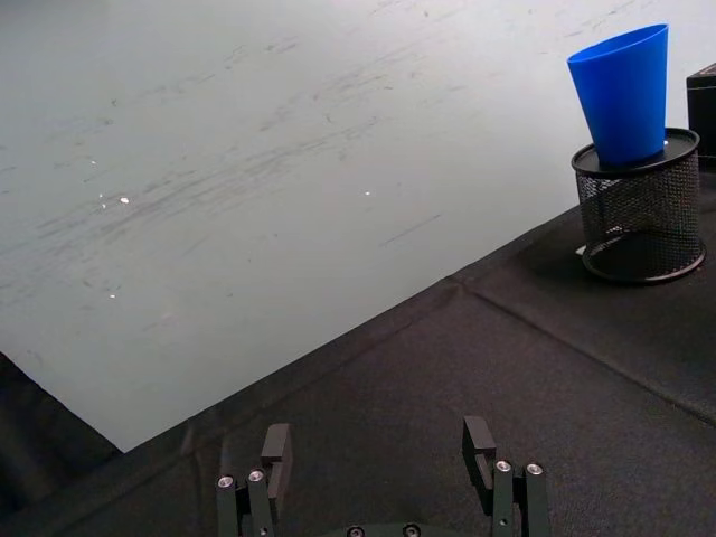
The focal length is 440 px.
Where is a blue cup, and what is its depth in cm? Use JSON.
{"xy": [628, 90], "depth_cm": 29.9}
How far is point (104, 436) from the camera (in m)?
0.638
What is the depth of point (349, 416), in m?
0.345
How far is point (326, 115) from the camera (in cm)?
64.8
